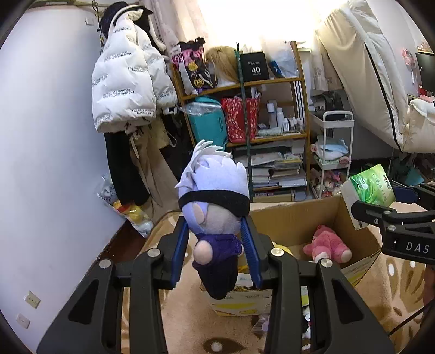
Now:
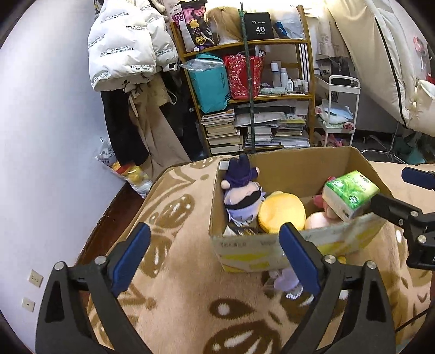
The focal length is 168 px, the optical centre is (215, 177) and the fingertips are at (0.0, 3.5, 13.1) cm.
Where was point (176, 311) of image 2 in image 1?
[173, 346]
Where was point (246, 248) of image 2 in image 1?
[233, 300]
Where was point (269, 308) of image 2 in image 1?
[258, 346]
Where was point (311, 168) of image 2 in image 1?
[301, 220]
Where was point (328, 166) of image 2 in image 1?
[318, 217]
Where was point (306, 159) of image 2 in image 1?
[296, 213]
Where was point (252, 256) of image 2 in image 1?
[241, 305]
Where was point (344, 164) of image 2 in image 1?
[334, 213]
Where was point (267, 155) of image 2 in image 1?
[258, 212]
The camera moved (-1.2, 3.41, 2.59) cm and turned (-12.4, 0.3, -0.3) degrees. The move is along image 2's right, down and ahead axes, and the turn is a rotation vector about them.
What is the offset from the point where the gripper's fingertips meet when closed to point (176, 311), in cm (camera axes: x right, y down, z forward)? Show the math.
In image 1: (173, 346)
Lens distortion: too large to triangulate
Depth by eye ≈ 18.6 cm
Right of the camera ≈ -5.8 cm
Down from the camera ≈ 20.0 cm
From the fingertips = (right, down, depth) - fingertips = (-5.8, 20.0, 18.6) - (0.0, 3.5, 13.1) = (-5.8, 16.5, 5.5) cm
Would closing now pinch that exact spot? no
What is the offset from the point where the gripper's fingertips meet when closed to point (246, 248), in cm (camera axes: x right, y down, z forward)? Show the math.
In image 1: (233, 300)
Lens distortion: large, but it has little effect on this depth
Without the rotation = (233, 300) rotated by (12.4, -0.3, 0.3) degrees = (230, 251)
Parallax in x = 230 - 246 = -16 px
Pixels from centre = 230 - 215 = 15 px
Depth = (focal length · move right - pixels from centre · move ahead) / parallax = (168 · (-1.2) - 15 · 2.59) / (-16) = (-201.6 - 38.85) / (-16) = -240.45 / (-16) = 15.0 cm
Right of the camera ≈ 3.0 cm
Down from the camera ≈ 6.9 cm
From the fingertips = (right, down, depth) - fingertips = (3.0, 6.9, 15.0) - (0.0, 3.5, 13.1) = (3.0, 3.4, 1.9) cm
Would closing now pinch that exact spot? no
